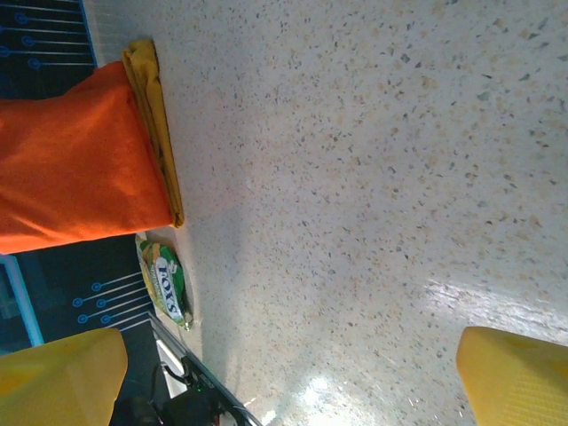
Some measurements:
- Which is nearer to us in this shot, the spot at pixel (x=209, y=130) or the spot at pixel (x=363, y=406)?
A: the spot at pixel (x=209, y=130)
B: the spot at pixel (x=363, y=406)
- B: the spot at pixel (x=363, y=406)
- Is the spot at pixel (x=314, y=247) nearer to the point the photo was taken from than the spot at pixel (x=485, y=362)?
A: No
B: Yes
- A: No
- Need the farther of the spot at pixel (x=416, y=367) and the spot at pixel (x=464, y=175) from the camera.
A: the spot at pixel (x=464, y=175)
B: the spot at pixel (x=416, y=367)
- B: the spot at pixel (x=416, y=367)
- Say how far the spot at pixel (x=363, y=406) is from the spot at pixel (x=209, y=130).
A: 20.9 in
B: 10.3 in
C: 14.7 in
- B: 10.3 in
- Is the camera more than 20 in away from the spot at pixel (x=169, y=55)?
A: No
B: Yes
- A: No
